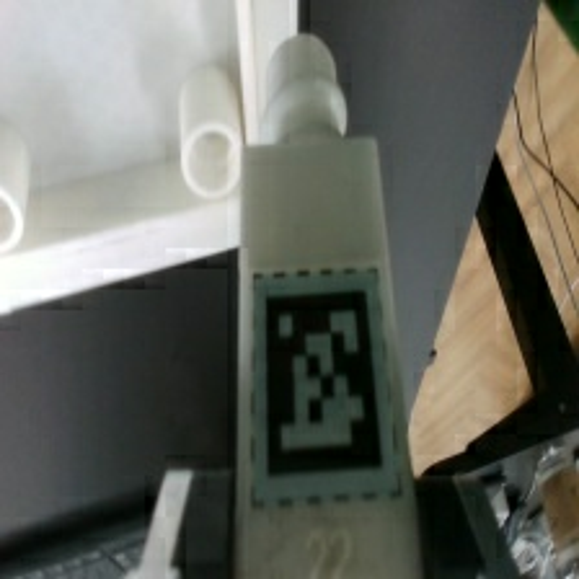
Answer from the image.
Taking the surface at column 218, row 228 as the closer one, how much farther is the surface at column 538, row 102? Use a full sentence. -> Compared with the surface at column 218, row 228, the surface at column 538, row 102 is farther from the lens by 112.6 centimetres.
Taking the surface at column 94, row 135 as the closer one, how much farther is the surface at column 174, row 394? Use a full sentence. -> Compared with the surface at column 94, row 135, the surface at column 174, row 394 is farther from the lens by 15.3 centimetres.
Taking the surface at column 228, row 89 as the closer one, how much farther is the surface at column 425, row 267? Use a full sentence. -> Compared with the surface at column 228, row 89, the surface at column 425, row 267 is farther from the lens by 15.2 centimetres.
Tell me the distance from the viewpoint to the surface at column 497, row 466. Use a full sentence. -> The surface at column 497, row 466 sits 73.1 centimetres from the camera.
